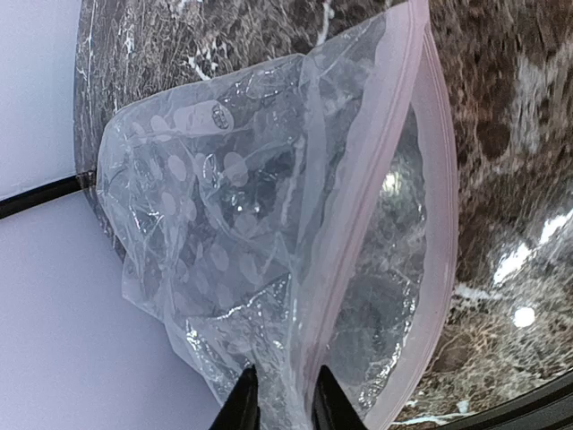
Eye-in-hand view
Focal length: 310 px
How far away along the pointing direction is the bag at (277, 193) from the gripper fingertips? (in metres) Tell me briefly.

The along-axis distance from the fingertips to the bag at (277, 193) works out to 0.127 m.

